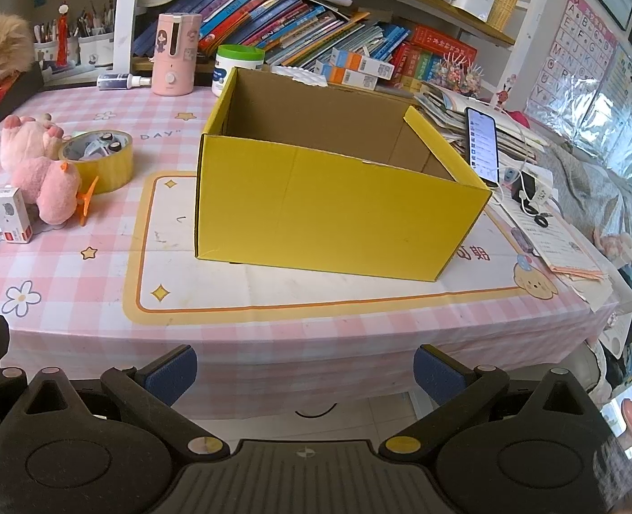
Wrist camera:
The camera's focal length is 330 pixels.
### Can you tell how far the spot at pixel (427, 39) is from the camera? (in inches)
29.6 in

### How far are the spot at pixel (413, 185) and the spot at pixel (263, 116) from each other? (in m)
0.249 m

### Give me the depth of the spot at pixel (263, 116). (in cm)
41.3 cm

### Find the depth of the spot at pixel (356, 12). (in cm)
68.8 cm

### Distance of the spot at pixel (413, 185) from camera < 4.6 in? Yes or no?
No

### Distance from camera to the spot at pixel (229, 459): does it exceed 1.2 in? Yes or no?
Yes

